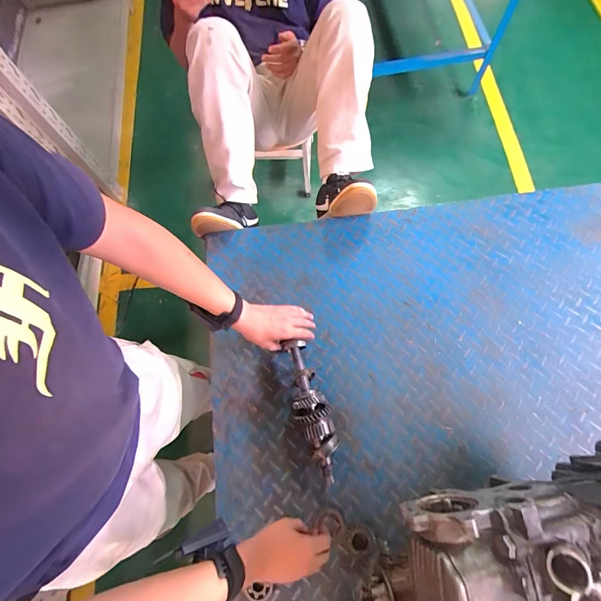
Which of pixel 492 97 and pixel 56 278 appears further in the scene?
pixel 492 97

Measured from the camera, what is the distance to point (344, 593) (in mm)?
650

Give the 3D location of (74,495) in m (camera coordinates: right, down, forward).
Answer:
(-0.215, 0.186, 0.335)

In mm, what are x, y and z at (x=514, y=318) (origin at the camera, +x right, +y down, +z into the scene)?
(482, 41, 792)

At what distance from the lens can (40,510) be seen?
0.295 meters

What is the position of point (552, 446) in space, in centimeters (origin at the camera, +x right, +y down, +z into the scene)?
(51.3, 29.7, 71.5)

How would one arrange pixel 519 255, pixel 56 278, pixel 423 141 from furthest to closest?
pixel 423 141 → pixel 519 255 → pixel 56 278

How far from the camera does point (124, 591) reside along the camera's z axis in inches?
15.31

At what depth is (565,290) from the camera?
0.809 m

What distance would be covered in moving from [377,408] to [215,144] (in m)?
0.771

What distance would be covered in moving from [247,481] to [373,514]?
25.8 cm

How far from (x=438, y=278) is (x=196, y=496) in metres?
0.951

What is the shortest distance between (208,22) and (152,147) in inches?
60.83

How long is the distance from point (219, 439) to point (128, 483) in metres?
0.213

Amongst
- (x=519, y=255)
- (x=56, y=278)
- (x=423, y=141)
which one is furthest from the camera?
(x=423, y=141)

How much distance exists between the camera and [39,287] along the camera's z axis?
301 millimetres

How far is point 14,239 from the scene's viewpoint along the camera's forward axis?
0.920 ft

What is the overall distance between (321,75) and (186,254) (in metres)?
0.695

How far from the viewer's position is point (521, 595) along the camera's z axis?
353 millimetres

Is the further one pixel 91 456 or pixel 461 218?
pixel 461 218

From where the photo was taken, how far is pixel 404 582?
1.885 feet

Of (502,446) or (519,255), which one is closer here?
(502,446)

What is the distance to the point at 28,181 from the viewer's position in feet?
0.964
